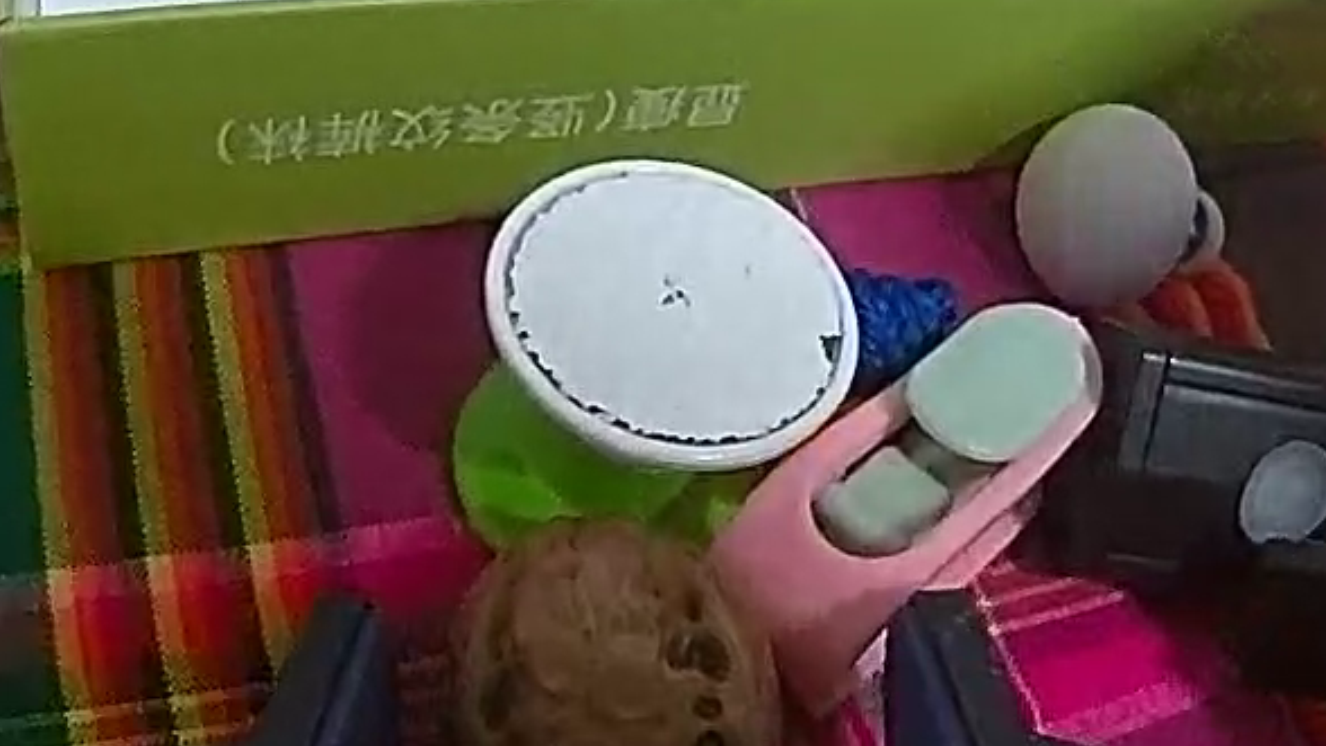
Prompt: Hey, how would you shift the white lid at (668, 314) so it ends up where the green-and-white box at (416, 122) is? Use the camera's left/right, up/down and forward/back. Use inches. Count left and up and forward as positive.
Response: +1.0, +0.8, +0.9

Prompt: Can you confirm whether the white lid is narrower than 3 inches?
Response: yes

